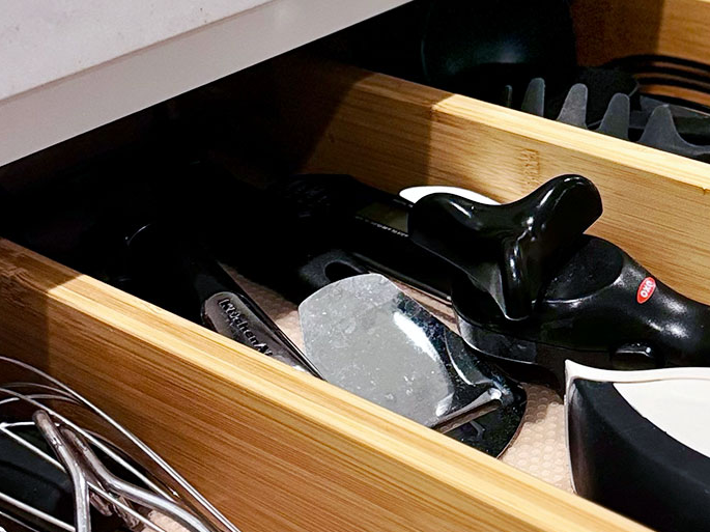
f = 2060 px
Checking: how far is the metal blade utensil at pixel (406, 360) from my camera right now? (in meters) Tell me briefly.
0.647 meters, roughly.
